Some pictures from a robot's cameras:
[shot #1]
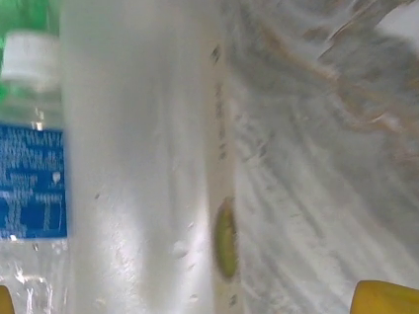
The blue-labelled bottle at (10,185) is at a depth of 0.145 meters.
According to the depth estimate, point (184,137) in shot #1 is 0.131 meters from the camera.
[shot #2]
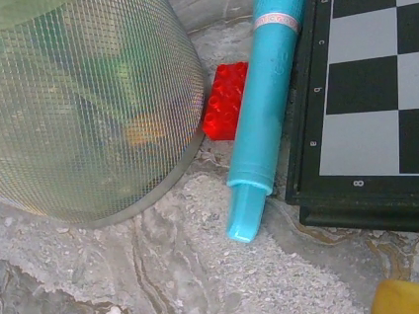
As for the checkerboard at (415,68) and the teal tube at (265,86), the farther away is the teal tube.
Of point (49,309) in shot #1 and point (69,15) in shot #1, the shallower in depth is point (69,15) in shot #1.
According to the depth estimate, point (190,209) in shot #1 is 0.128 meters from the camera.
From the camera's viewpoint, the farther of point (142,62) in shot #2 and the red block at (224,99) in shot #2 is the red block at (224,99) in shot #2.
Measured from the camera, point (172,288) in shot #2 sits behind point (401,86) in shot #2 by 0.047 meters.
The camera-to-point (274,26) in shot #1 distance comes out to 0.169 meters.
